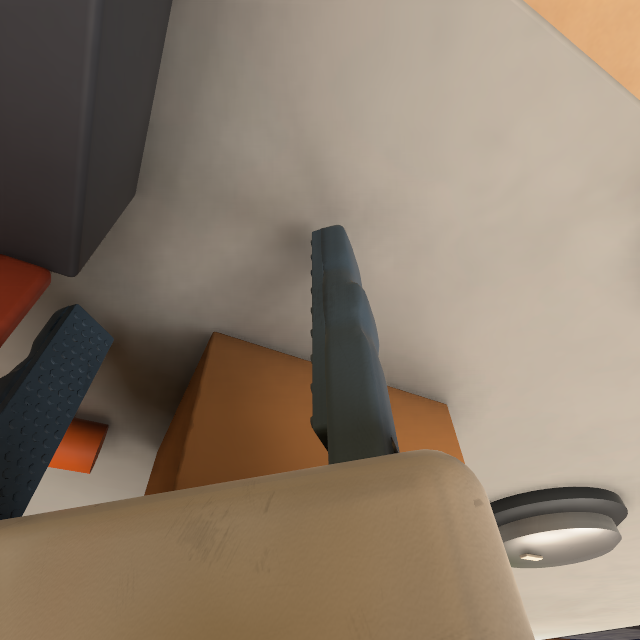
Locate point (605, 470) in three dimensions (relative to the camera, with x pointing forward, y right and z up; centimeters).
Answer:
(31.1, 23.6, -12.4)

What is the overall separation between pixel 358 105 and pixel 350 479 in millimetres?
111

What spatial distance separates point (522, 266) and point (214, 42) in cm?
14.2

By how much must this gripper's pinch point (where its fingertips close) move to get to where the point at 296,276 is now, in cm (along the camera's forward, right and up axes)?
(2.9, -1.0, -0.4)

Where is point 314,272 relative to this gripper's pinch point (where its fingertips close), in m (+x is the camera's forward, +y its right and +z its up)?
(-0.025, -0.001, -0.009)

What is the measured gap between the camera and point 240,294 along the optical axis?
0.170 m

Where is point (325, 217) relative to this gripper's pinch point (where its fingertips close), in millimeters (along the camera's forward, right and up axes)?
(10, 2, 17)

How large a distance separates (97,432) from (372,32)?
0.245 metres

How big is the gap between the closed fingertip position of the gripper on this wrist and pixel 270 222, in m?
0.026

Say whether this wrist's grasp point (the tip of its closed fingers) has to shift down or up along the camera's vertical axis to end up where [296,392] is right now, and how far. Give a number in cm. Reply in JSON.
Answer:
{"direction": "down", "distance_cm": 5.8}

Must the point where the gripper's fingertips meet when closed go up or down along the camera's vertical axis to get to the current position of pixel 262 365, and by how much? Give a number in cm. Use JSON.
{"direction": "down", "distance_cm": 4.5}

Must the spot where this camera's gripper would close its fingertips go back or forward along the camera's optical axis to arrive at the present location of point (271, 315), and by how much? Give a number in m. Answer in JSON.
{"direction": "forward", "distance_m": 0.045}

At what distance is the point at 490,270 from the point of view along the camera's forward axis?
0.538 ft

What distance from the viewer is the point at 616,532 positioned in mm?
333

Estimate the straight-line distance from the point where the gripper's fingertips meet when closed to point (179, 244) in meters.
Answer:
0.059

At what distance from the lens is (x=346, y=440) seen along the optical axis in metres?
0.068

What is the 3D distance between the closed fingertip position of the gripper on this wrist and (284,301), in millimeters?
45

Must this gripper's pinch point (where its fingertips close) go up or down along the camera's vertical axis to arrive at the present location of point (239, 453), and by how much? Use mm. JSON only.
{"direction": "down", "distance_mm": 76}

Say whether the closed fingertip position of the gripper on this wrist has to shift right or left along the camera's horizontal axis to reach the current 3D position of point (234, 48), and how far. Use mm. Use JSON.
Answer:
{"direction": "left", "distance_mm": 24}

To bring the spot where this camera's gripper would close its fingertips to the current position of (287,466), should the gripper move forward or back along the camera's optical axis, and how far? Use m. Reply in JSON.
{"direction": "forward", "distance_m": 0.021}
